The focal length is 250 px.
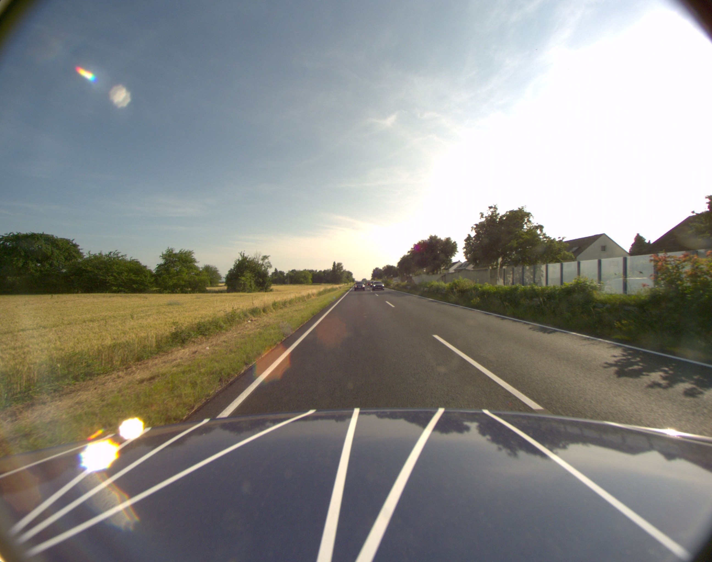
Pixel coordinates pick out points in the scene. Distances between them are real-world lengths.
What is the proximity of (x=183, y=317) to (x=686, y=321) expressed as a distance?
18.8m

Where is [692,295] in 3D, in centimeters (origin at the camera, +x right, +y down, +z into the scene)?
(714, 24, 534)

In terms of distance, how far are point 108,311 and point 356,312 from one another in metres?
19.3

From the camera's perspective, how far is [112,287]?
136 feet

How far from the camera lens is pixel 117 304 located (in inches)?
967

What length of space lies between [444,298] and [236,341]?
15461mm

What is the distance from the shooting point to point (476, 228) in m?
47.9

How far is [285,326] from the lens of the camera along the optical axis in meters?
9.29

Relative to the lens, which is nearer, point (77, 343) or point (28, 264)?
point (77, 343)

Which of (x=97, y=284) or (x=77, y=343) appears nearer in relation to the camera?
(x=77, y=343)

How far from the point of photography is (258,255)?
6092cm

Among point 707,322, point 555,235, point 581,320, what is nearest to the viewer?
point 707,322

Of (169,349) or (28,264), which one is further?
(28,264)

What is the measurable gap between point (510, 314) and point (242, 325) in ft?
43.5

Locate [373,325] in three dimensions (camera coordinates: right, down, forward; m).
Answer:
(0.61, 1.58, 9.52)

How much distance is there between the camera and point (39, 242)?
139 ft

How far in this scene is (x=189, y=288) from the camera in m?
46.9

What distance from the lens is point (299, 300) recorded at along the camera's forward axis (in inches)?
1110

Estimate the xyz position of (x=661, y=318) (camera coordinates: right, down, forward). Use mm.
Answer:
(6899, 788, 5665)

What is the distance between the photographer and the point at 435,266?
75.9 metres

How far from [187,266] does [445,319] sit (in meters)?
55.4

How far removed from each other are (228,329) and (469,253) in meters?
45.9

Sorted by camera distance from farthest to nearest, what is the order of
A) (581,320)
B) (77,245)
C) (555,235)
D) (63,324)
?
(77,245), (555,235), (63,324), (581,320)
